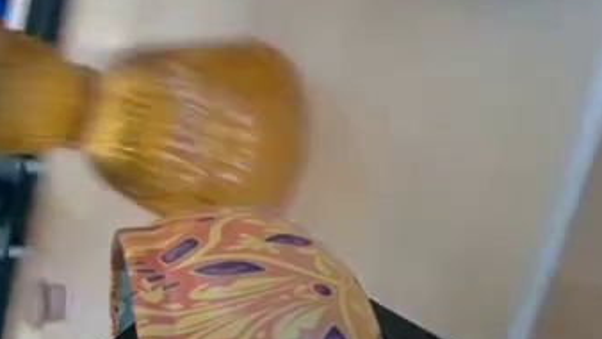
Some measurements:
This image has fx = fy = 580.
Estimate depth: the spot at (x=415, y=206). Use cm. Its depth is about 31.5 cm.
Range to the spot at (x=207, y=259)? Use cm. About 8.7 cm from the camera.
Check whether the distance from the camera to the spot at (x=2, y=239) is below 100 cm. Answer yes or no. Yes.
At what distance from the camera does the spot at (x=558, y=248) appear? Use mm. 265 mm from the camera.
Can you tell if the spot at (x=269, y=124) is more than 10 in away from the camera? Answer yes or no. No.
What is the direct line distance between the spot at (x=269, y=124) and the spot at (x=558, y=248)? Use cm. That's roughly 15.6 cm.
